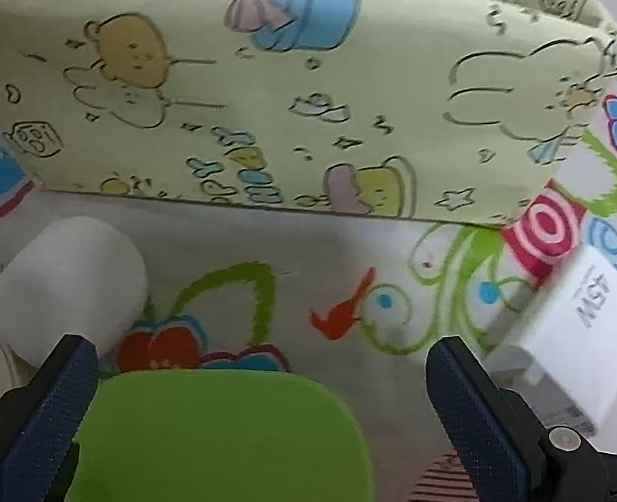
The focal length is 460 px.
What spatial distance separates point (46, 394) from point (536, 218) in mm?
193

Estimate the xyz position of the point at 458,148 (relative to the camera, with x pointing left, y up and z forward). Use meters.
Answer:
(-0.046, 0.030, 0.132)

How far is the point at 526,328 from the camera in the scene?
0.454 ft

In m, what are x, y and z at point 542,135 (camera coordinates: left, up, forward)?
(-0.073, 0.034, 0.128)

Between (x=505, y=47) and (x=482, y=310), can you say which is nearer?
(x=505, y=47)

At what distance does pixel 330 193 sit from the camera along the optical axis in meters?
0.156

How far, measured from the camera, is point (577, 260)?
5.90 inches

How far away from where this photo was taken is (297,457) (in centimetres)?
12.8

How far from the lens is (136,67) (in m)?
0.104

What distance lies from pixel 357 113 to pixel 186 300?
8.4 cm

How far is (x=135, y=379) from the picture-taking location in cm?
13.3

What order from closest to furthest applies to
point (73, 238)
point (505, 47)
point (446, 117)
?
point (505, 47)
point (446, 117)
point (73, 238)

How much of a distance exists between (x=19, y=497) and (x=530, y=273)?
0.184 meters

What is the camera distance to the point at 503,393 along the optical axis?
0.089 metres

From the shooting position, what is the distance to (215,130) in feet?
0.421

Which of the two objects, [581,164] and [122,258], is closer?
[122,258]

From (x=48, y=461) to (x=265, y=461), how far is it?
0.065 m

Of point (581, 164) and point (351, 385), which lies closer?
point (351, 385)

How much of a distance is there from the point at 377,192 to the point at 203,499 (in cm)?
11.2

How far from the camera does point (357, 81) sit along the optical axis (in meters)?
0.109

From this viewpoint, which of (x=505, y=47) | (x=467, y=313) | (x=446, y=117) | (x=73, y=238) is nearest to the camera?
(x=505, y=47)

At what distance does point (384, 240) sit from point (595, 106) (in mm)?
91

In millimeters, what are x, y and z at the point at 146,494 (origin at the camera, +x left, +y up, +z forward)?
(45, -72, 117)
